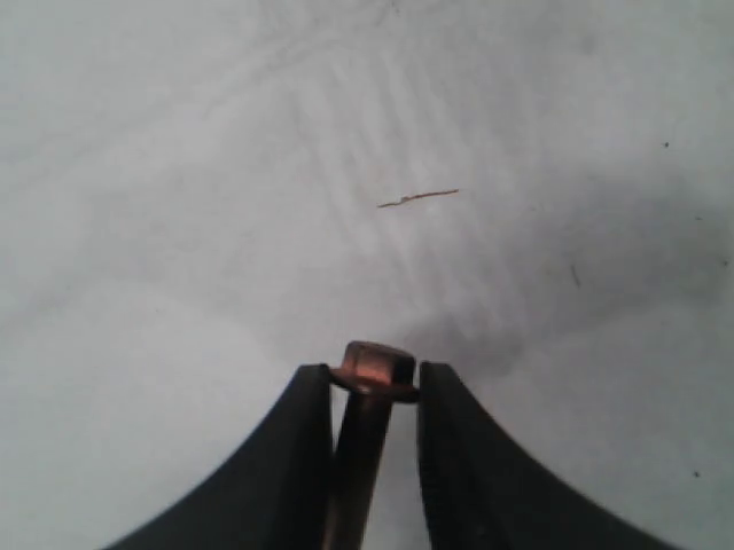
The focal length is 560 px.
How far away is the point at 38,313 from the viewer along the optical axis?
0.167m

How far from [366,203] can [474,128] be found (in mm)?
35

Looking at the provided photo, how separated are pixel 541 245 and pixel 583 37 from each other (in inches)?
2.14

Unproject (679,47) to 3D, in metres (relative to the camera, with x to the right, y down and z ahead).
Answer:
(0.079, -0.051, 0.144)

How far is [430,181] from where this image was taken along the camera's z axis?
152mm

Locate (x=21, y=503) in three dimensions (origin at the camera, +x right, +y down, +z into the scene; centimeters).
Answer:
(-10.6, 7.7, 17.4)

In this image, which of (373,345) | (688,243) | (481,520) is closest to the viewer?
(481,520)

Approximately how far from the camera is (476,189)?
0.497 ft

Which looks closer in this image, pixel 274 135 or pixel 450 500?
pixel 450 500

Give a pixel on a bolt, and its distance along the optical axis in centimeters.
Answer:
(375,369), 11.2 centimeters

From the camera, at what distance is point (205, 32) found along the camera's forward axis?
154 mm

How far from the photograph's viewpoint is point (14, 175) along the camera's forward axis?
16.3 cm

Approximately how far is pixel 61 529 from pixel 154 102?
0.132 m

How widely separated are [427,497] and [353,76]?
0.341 ft

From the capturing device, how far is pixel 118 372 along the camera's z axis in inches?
6.56

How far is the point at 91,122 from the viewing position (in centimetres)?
16.0

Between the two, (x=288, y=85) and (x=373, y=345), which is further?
(x=288, y=85)

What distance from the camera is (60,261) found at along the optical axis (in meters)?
0.165
